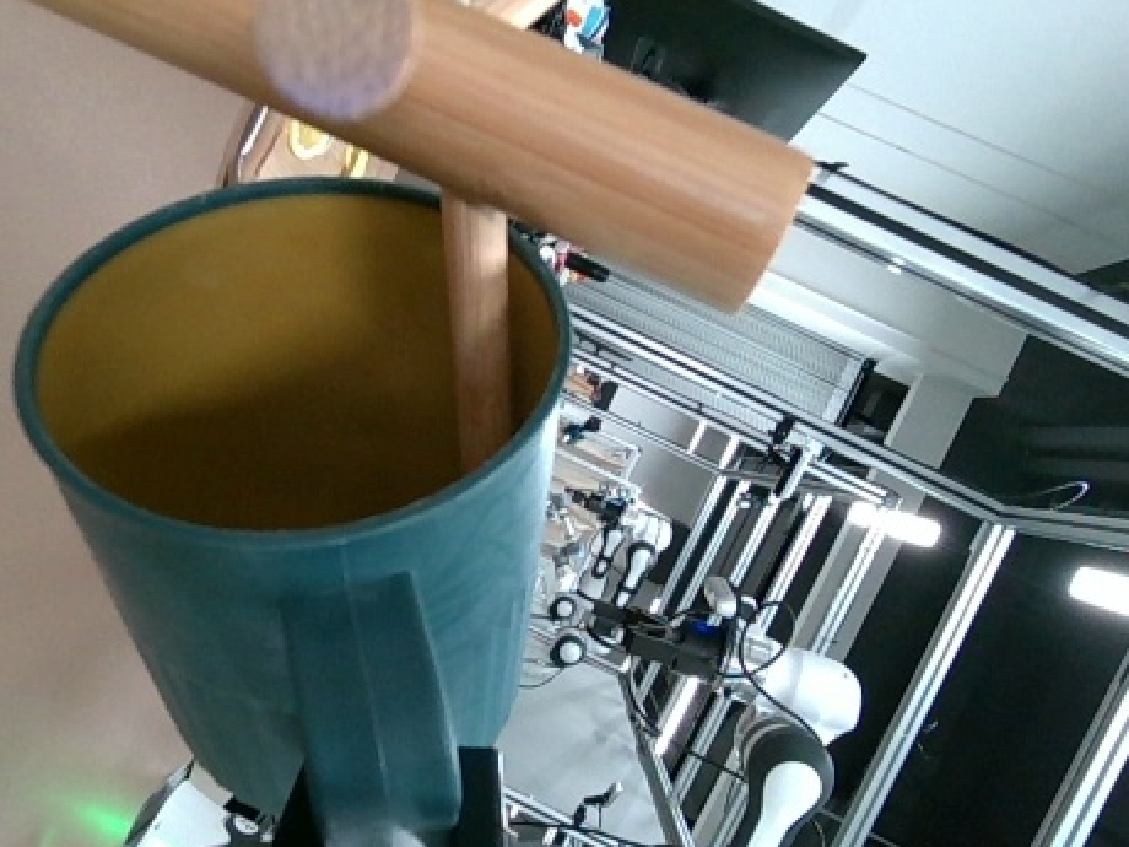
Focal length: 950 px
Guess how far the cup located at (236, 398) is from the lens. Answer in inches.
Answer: ~7.0 in
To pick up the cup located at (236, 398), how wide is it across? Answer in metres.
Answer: ~0.066 m
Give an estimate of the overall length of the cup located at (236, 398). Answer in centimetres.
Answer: ~10.7 cm
